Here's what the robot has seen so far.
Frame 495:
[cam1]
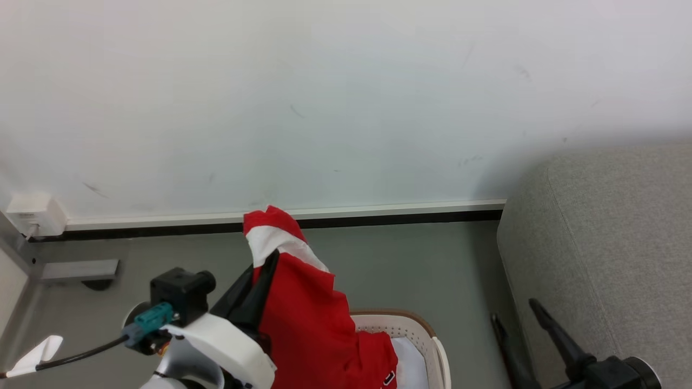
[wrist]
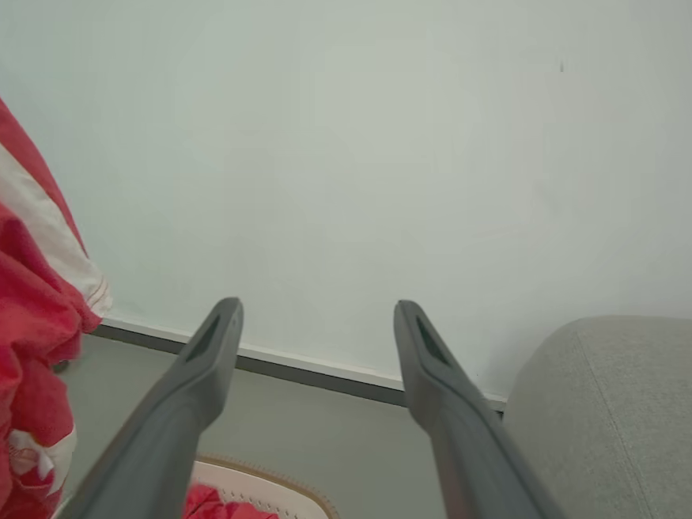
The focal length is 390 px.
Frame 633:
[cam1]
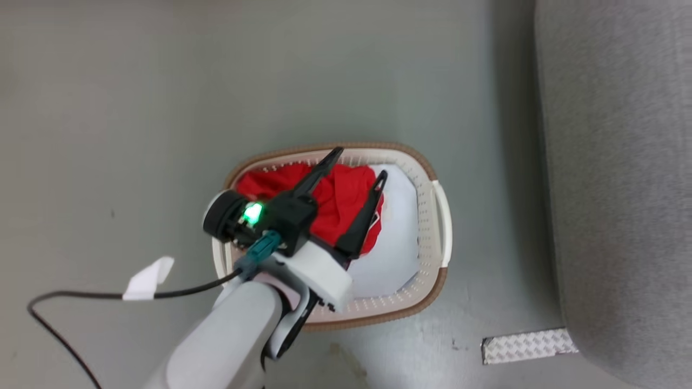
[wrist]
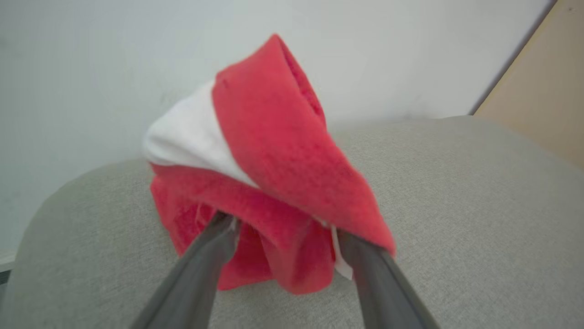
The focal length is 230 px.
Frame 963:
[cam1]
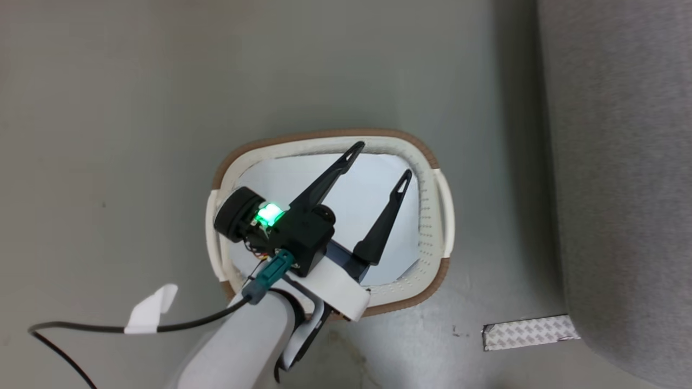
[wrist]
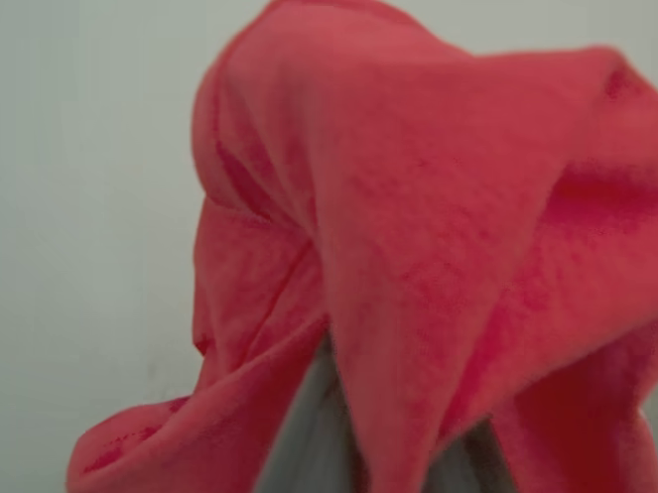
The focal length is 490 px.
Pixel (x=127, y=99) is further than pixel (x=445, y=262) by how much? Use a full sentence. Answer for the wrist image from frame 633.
Taking pixel (x=445, y=262) as the reference, pixel (x=127, y=99) is farther away by 10.8 cm.

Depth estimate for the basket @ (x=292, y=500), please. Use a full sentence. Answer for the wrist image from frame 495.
The basket @ (x=292, y=500) has a depth from the camera of 43.8 cm.

